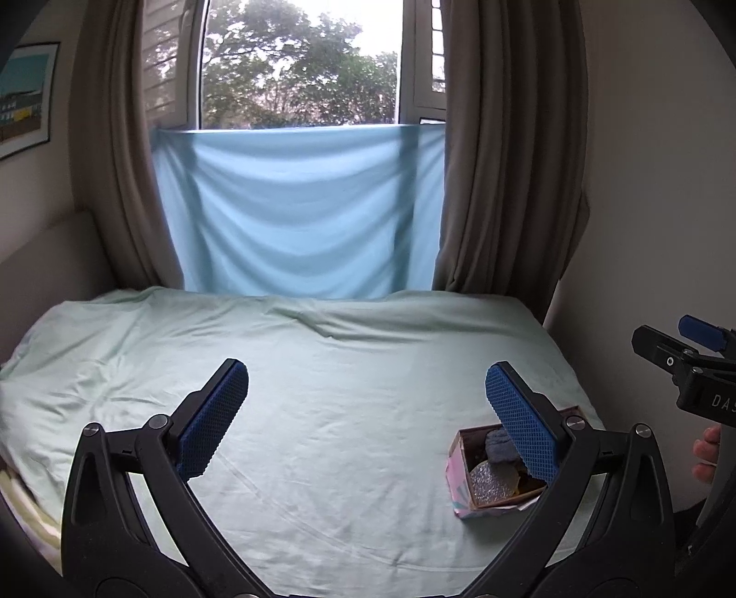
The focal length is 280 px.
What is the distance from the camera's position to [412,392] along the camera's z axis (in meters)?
0.66

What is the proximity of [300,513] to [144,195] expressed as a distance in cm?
116.6

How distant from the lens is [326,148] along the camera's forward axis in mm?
958

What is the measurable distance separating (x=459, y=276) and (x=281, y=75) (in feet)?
3.36

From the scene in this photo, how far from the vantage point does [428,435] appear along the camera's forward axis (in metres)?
0.56

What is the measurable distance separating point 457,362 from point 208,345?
745 mm

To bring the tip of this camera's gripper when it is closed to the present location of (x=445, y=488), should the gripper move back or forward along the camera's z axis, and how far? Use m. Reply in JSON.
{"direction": "forward", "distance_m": 0.313}

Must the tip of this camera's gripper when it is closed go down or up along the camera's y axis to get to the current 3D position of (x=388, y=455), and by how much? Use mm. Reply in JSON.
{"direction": "down", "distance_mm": 324}

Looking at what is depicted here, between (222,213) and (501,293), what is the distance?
1.20 meters

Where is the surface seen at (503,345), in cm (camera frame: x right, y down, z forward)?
(42.6, 18.8, 79.5)

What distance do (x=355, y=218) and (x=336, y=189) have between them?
5.43 inches

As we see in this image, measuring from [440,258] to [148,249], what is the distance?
3.856 ft

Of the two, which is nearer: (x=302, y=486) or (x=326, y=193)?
(x=302, y=486)

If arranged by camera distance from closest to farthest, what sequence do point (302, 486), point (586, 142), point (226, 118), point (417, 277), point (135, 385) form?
point (302, 486) < point (135, 385) < point (586, 142) < point (226, 118) < point (417, 277)

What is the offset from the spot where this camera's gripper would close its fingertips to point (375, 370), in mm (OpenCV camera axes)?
(23, 194, 597)

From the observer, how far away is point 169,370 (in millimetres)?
648

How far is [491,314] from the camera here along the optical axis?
88.6 centimetres

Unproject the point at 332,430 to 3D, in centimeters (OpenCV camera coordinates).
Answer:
(-7.5, 32.4, 56.6)

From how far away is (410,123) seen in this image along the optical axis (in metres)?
0.93

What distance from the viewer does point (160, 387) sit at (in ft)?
1.94

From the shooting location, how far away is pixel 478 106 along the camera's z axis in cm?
69.2

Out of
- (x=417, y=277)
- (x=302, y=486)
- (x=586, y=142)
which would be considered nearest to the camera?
(x=302, y=486)

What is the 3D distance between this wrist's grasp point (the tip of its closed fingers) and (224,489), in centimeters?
54.2

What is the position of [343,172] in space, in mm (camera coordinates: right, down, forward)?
(-88, -421, 1003)

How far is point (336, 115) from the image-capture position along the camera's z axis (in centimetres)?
92.8

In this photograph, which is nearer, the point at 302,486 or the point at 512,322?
the point at 302,486

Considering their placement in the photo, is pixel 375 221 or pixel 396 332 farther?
pixel 375 221
